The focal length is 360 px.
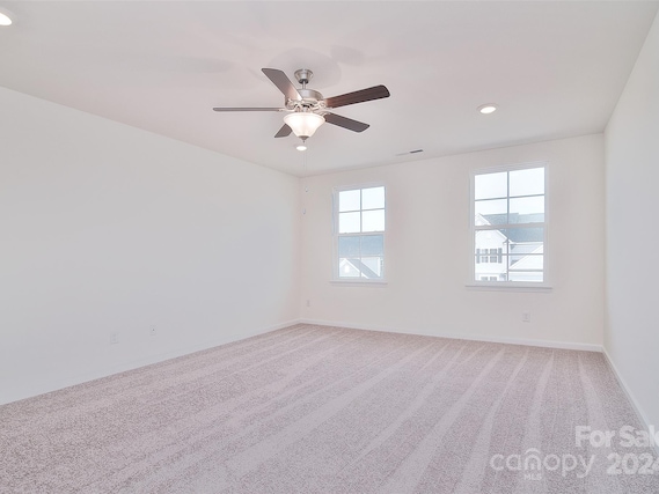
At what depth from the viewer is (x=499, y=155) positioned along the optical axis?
4804mm

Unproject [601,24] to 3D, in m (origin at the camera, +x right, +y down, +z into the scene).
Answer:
(1.62, -1.33, 2.20)

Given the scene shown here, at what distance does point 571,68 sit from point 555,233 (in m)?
2.30

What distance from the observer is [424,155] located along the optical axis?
5103mm

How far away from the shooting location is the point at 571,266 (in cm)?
439

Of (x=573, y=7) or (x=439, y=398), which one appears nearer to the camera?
(x=573, y=7)

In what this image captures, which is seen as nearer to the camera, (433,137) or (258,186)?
(433,137)

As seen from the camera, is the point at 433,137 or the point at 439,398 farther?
the point at 433,137

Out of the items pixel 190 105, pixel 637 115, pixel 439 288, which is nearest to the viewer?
pixel 637 115

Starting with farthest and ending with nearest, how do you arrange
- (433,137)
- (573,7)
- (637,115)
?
(433,137), (637,115), (573,7)

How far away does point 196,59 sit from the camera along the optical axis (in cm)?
254

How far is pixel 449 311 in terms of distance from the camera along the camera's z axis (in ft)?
16.8

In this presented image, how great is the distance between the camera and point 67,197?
10.9 feet

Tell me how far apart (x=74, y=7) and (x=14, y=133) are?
1.60m

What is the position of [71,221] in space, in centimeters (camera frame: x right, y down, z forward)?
(-241, -24, 336)

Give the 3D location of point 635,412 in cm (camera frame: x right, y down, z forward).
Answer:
(217, 118, 263)

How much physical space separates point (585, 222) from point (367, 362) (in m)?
3.04

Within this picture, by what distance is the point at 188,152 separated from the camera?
445 cm

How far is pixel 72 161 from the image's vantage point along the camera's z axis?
337 centimetres

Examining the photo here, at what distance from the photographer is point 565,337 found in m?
4.43

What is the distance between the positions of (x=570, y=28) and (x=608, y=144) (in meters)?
2.19

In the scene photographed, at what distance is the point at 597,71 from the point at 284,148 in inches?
126

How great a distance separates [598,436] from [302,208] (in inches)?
195
